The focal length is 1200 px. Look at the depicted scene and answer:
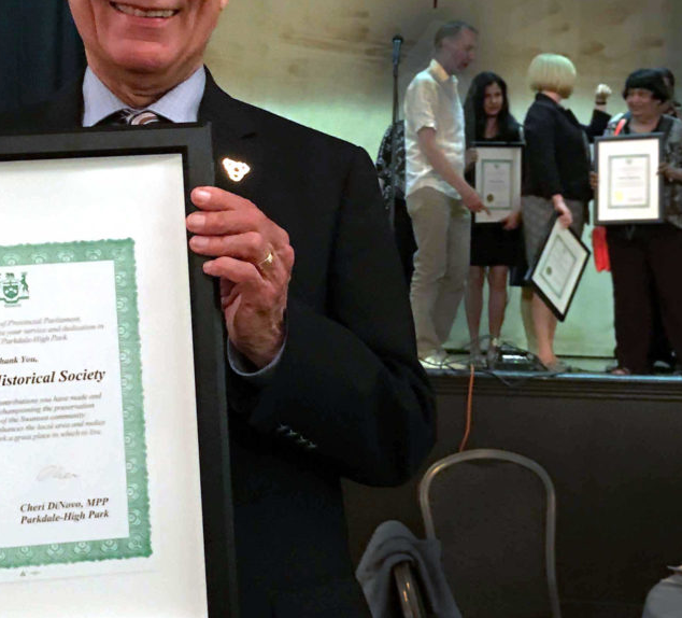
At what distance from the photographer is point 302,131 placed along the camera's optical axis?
110cm

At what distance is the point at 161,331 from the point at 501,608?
9.13 ft

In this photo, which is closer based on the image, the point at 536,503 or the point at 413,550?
the point at 413,550

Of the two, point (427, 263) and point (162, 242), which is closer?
point (162, 242)

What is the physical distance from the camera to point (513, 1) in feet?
23.5

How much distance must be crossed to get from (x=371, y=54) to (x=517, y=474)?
4.32 m

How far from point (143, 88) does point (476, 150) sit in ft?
15.7

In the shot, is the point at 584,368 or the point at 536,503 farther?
the point at 584,368

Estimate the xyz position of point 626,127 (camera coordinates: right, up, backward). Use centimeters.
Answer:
(133, 84, -561)

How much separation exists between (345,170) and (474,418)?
3.77 metres

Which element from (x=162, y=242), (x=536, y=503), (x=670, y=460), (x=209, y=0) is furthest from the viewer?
(x=670, y=460)

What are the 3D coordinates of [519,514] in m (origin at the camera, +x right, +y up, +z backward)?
(0.52, -0.60, -3.53)

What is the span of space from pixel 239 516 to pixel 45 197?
31 cm

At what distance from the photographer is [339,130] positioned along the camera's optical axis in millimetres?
7337

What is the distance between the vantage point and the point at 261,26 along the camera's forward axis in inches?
291

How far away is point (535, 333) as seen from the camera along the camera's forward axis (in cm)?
609

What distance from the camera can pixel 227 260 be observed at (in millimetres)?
820

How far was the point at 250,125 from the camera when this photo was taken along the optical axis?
108 centimetres

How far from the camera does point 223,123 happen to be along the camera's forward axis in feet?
3.51

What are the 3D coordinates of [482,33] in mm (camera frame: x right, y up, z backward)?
(851, 1653, -7224)

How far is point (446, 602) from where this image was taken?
2055mm

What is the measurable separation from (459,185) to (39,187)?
4.75m

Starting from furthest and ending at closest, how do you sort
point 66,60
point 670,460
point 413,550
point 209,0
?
1. point 66,60
2. point 670,460
3. point 413,550
4. point 209,0
